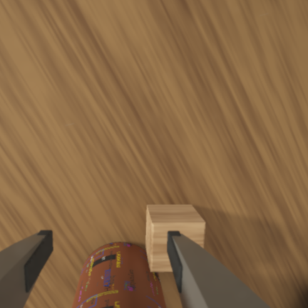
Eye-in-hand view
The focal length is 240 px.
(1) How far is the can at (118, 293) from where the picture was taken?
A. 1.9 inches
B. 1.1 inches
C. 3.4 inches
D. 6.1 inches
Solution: D.
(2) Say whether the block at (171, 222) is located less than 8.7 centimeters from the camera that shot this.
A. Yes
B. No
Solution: B.
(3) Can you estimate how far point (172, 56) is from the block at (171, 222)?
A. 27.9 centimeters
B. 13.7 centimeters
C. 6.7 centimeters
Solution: B.
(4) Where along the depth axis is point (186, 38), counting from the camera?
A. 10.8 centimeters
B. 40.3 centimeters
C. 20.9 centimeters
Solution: C.
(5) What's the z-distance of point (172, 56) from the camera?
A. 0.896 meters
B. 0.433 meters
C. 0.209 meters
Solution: C.
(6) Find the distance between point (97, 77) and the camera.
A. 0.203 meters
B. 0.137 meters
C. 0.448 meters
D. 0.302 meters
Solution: A.
